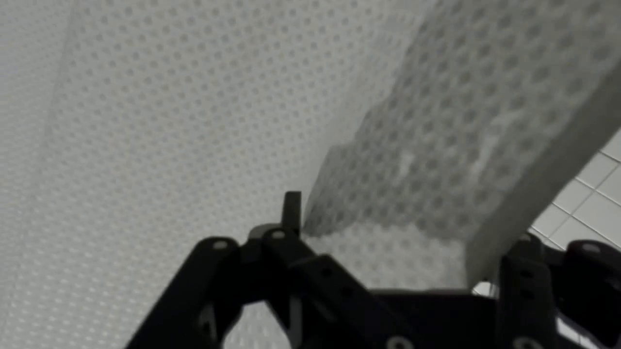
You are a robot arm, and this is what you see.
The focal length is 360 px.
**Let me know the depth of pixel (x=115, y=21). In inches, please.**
around 7.8 inches

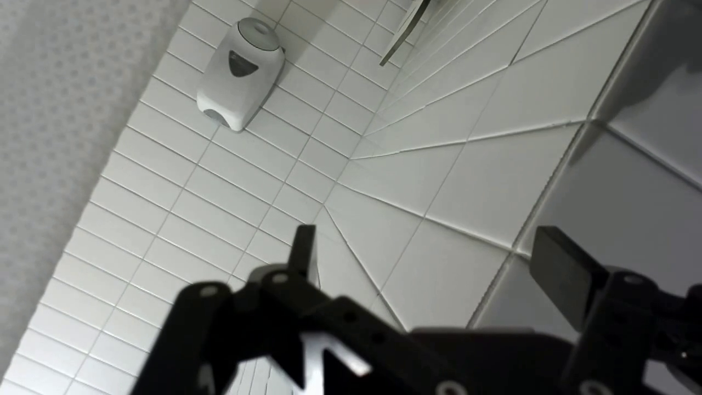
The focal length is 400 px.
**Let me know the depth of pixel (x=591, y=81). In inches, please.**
around 8.5 inches

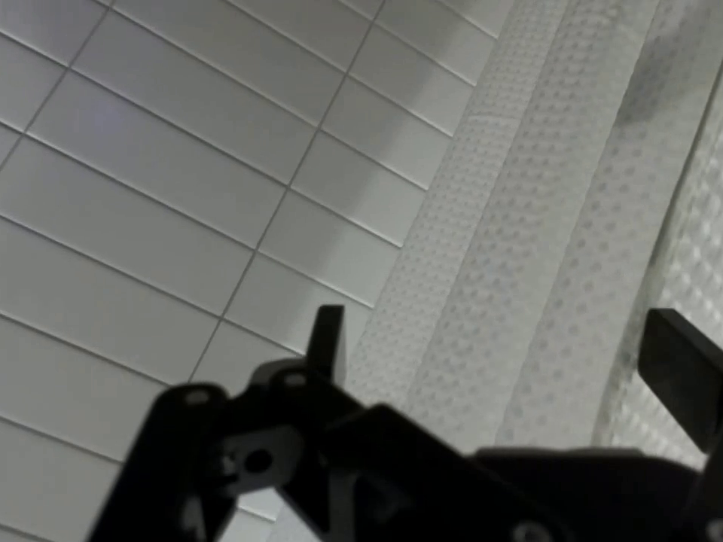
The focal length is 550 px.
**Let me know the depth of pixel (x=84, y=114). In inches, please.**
around 19.9 inches

